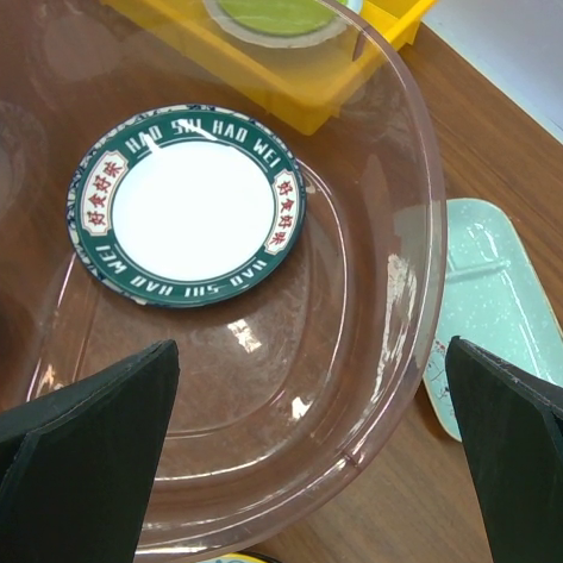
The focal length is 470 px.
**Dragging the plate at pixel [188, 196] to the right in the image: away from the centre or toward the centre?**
toward the centre

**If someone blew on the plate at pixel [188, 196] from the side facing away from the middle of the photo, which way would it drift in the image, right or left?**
right

